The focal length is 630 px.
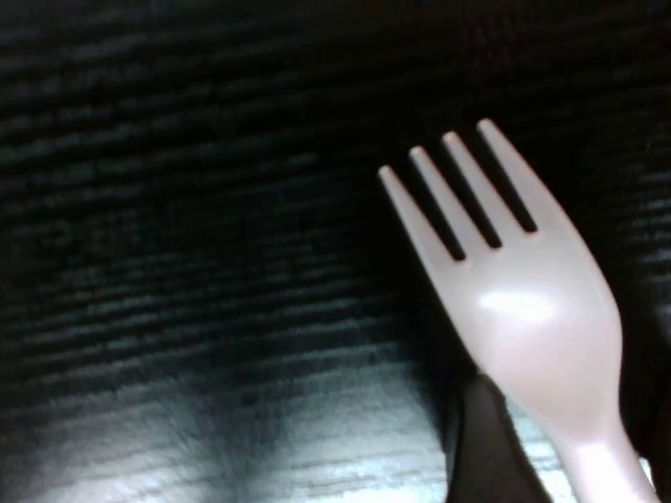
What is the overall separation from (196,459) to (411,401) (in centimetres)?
4.9

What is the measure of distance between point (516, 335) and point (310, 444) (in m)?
0.052

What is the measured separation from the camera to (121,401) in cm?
13.6

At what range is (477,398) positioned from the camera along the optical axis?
99mm

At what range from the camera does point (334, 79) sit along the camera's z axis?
0.377 feet

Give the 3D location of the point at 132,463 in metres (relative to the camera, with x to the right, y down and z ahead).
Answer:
(-0.044, 0.045, 0.140)

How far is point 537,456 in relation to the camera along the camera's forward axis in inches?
5.13

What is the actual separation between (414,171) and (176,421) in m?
0.074

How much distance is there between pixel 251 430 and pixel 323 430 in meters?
0.016

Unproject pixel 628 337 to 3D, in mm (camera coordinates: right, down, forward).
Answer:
(59, 15, 127)

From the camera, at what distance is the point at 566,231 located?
0.371 feet

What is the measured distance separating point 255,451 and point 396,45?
8.8cm

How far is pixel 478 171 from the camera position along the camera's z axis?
4.47 inches

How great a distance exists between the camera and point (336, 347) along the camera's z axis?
0.130 metres

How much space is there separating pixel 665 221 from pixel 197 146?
89mm

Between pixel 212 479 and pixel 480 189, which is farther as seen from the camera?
pixel 212 479

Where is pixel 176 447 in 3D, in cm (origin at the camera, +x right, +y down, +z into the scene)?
(-3.4, 4.1, 13.9)

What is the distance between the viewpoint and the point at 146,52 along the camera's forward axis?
11.4 cm

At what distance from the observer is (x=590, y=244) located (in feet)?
0.402
